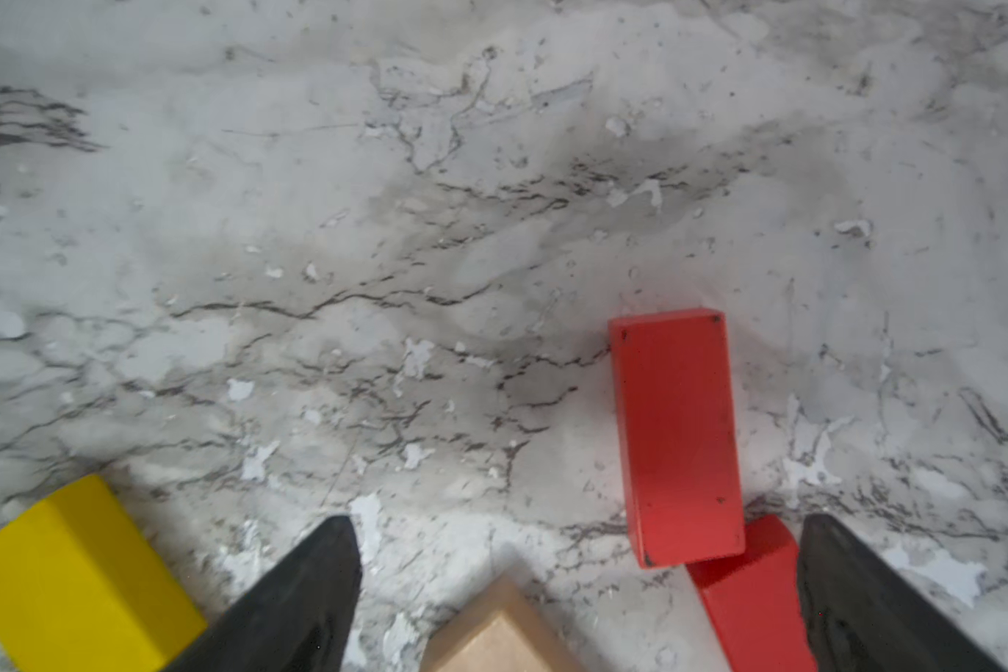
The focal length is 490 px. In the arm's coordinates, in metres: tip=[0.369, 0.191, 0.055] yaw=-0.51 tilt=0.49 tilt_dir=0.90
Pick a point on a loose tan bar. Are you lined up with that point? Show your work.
Loose tan bar: at (506, 653)
Going straight down, the gripper lands at: (554, 458)
Gap right in the picture ≈ -0.012 m
Gap up in the picture ≈ -0.041 m
Picture right, in the arm's axes = (cos(yaw), sin(yaw)) = (cos(-0.51), sin(-0.51)) = (0.873, -0.488)
Picture up, in the arm's axes = (-sin(yaw), cos(yaw)) = (0.488, 0.873)
Move = gap right × picture right + gap up × picture up = -0.012 × (0.873, -0.488) + (-0.041) × (0.488, 0.873) = (-0.030, -0.030) m
New position = tip + move = (0.369, 0.191) + (-0.030, -0.030) = (0.339, 0.161) m
Distance to move = √((-0.030)² + (-0.030)²) = 0.042 m
Lined up (within 0.02 m)? 0.042 ≥ 0.02, so no
